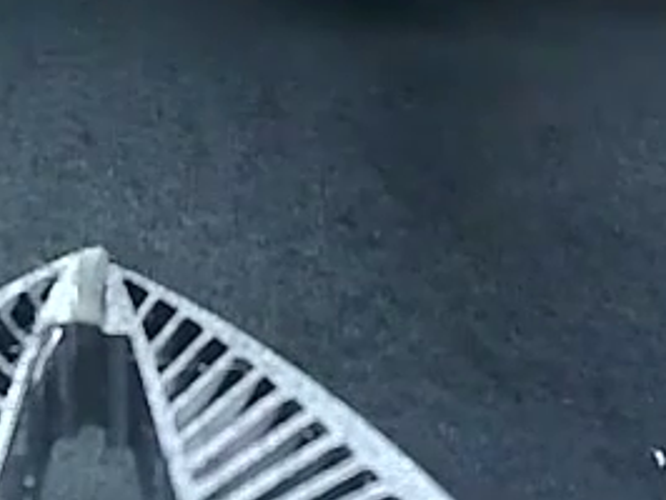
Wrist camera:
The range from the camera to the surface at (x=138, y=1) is 29 cm.
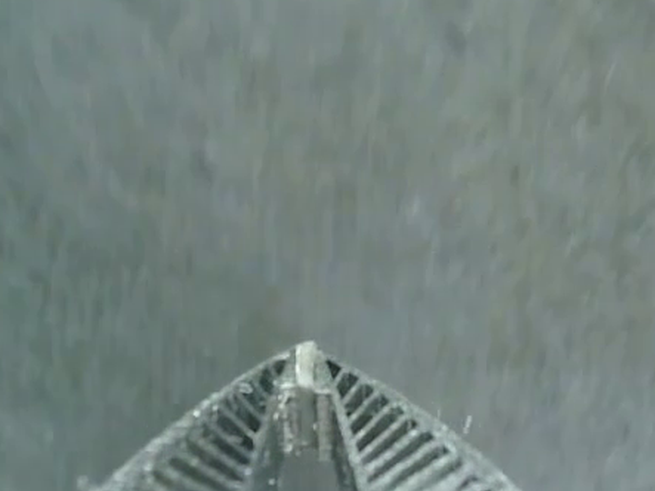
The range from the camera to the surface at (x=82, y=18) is 15 cm.
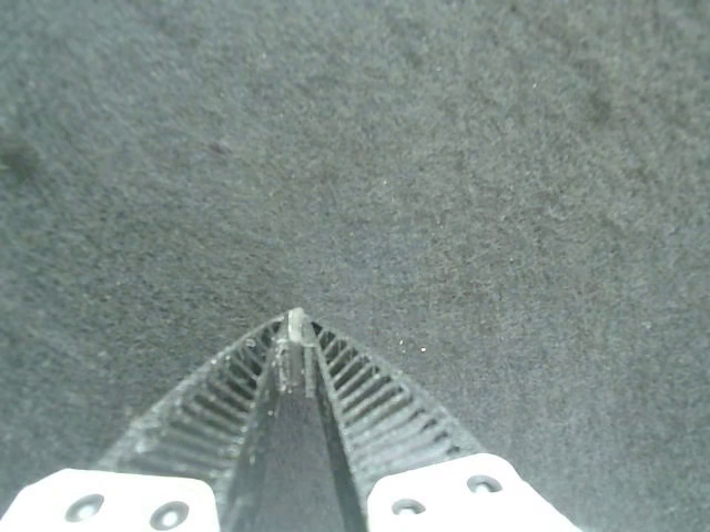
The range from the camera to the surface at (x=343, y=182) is 14 cm.
